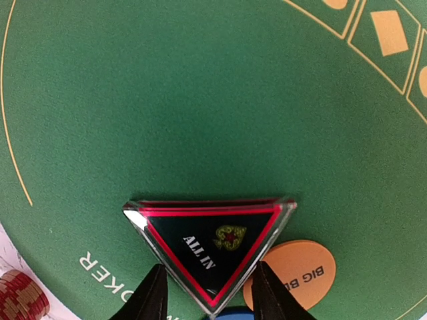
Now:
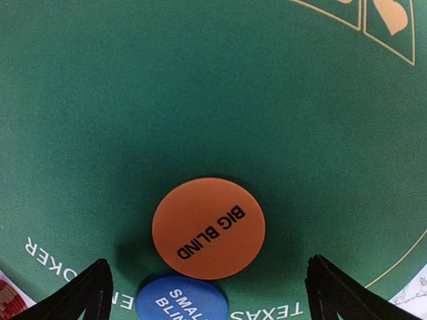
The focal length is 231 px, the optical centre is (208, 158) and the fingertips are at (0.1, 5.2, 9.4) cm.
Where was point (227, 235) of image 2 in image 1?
[306, 287]
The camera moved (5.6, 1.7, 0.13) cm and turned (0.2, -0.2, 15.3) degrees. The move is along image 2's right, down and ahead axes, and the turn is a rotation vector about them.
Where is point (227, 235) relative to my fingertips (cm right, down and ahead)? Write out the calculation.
In image 1: (306, 287)
Lens distortion: too large to triangulate
Depth by eye ≈ 9.5 cm
Right of the camera = (x - centre x) × depth / focal length = (227 - 208) × 9.5 / 231 = 0.8 cm
Down from the camera = (y - centre y) × depth / focal length = (235 - 158) × 9.5 / 231 = 3.2 cm
From the fingertips = (right, down, depth) - fingertips = (0.8, 3.2, 9.5) - (0.1, 5.2, 9.4) = (0.7, -2.0, 0.1) cm
Between the fingers? maybe
